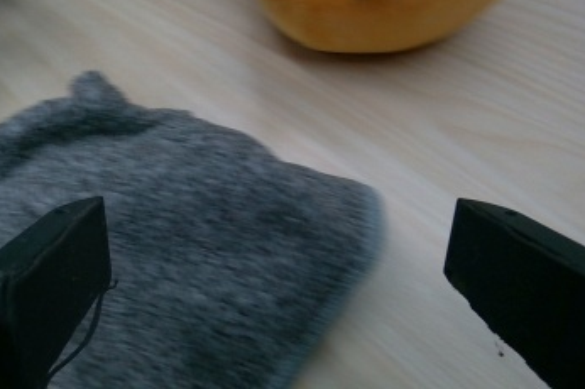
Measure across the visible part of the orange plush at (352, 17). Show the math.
Actual size: about 9.9 cm
Edges: (269, 17), (472, 17)
Size in pixels = 472 - 269 = 203 px
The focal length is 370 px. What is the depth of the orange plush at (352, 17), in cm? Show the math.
Distance = focal length * actual size / size in pixels = 370 * 9.9 / 203 = 18.0 cm
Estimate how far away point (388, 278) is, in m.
0.147
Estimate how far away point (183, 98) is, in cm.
20.0
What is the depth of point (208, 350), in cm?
13.4
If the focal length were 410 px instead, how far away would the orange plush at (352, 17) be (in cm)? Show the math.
Distance = focal length * actual size / size in pixels = 410 * 9.9 / 203 = 20.0 cm
